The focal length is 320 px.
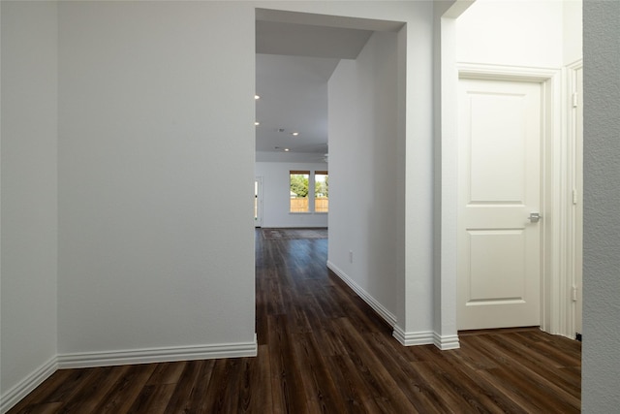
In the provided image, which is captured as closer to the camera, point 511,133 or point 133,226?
point 133,226

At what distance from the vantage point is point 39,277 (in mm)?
1754

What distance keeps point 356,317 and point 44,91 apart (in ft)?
8.81

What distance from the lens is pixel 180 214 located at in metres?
2.02

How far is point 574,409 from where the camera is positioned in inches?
60.6

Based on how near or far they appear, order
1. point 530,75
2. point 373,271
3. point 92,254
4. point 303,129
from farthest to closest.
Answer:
point 303,129 > point 373,271 > point 530,75 > point 92,254

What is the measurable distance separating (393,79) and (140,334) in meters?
2.55

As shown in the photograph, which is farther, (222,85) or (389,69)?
(389,69)

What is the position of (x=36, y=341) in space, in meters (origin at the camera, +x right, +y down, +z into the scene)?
(-1.49, 0.73, 1.73)

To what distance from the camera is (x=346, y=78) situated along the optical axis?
386 centimetres

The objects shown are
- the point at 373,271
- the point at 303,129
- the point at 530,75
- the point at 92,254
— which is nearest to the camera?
the point at 92,254

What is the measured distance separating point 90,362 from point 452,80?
2.95 m

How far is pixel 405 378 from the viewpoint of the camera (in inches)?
71.3

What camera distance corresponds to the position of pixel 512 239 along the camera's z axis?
2.52m

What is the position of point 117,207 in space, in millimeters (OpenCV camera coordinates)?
(-1185, 6, 1961)

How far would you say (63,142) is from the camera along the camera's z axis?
1895 mm

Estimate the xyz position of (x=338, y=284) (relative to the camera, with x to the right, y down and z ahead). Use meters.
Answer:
(0.35, 0.96, 3.93)

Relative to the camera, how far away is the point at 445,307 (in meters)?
2.20

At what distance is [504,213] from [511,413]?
147 cm

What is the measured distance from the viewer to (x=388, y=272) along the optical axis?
8.82 ft

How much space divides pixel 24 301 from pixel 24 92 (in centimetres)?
108

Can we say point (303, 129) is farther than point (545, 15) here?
Yes

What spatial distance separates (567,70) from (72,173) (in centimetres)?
352
